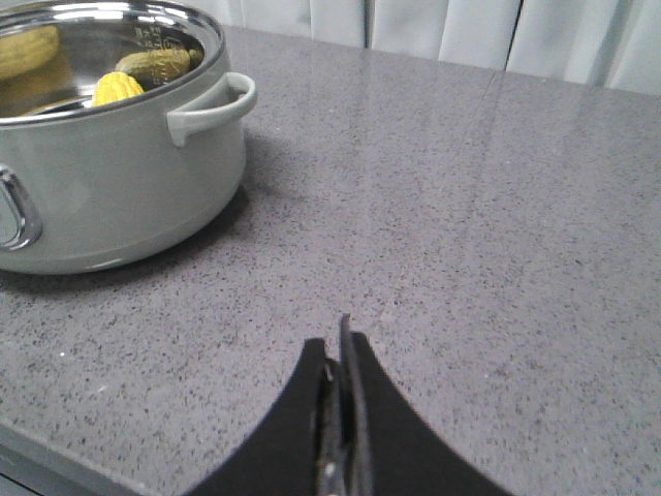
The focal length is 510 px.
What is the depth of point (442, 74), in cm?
67.6
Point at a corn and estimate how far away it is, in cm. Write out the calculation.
Location: (116, 87)
Endpoints: (94, 91), (135, 81)
Size in the image = √((135 - 94)² + (91 - 81)²) = 42 px
Real size ≈ 3.4 cm
Depth = focal length × real size / size in the image = 510 × 3.4 / 42 = 41.3 cm
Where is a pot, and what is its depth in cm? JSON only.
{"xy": [106, 185], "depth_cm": 32.3}
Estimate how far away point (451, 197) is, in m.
0.465
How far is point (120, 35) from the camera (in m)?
0.458
